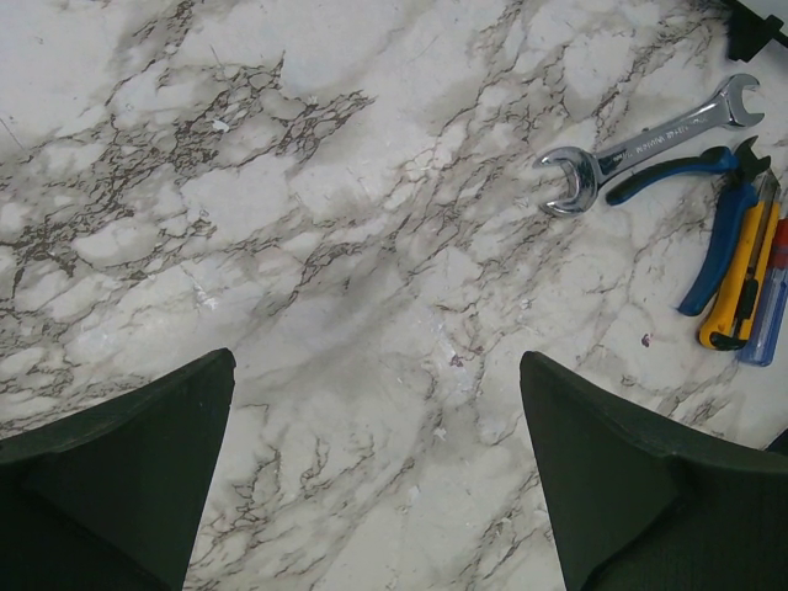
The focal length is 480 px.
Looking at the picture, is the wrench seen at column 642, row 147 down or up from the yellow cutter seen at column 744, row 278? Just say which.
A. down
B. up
B. up
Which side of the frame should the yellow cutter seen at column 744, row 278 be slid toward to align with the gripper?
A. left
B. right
A. left
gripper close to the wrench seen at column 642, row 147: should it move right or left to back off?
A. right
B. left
B. left
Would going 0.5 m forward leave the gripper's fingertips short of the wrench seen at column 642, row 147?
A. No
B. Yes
A. No
